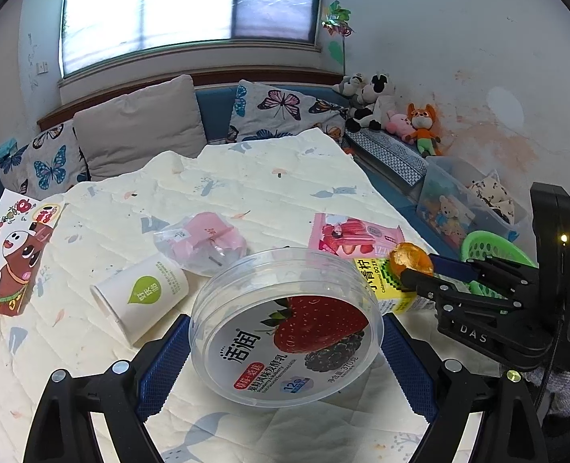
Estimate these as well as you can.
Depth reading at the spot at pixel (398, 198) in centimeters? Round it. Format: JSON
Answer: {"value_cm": 101}
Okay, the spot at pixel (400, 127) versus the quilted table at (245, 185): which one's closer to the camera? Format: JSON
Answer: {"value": "quilted table at (245, 185)"}
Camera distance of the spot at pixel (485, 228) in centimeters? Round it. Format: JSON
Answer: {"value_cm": 62}
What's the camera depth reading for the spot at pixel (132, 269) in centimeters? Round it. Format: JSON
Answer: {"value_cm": 19}
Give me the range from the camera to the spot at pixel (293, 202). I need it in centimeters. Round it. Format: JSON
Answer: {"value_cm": 38}
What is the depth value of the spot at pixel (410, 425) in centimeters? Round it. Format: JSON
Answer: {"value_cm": 15}
